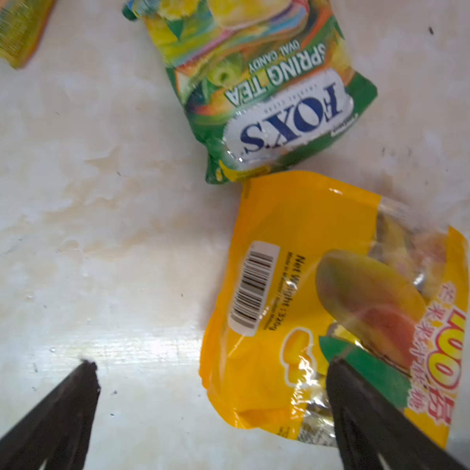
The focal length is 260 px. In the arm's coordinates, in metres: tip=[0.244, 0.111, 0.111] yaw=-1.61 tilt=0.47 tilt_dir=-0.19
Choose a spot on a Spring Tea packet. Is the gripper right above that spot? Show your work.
Spring Tea packet: at (6, 25)
Where the gripper would land: (202, 297)
Gap right in the image ≈ -0.130 m
Gap up in the image ≈ 0.172 m
Image right, in the arm's axes = (cos(yaw), sin(yaw)) = (cos(-1.61), sin(-1.61)) = (-0.039, -0.999)
Image up, in the arm's axes = (-sin(yaw), cos(yaw)) = (0.999, -0.039)
Move = gap right × image right + gap up × image up = -0.130 × (-0.039, -0.999) + 0.172 × (0.999, -0.039) = (0.177, 0.123) m
Target = tip + move = (0.244, 0.111) + (0.177, 0.123) = (0.421, 0.234) m
Length of the move = √(0.177² + 0.123²) = 0.216 m
Lined up (within 0.02 m)? 0.216 ≥ 0.02, so no
